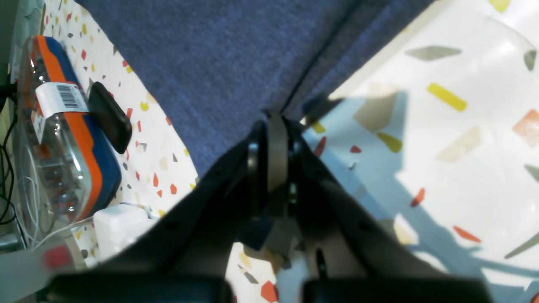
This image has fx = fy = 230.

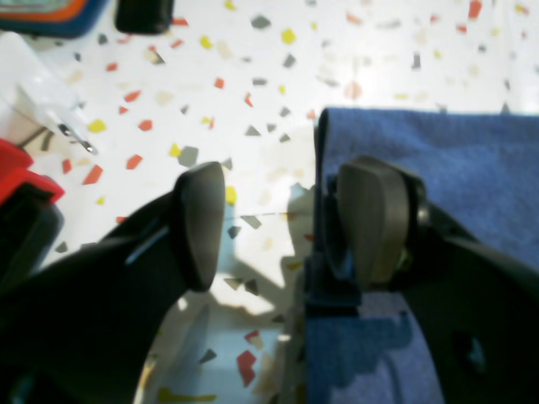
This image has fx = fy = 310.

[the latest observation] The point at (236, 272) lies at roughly 16 cm from the camera.
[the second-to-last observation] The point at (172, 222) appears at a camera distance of 6 cm.
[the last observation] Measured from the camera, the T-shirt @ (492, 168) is 16 cm away.
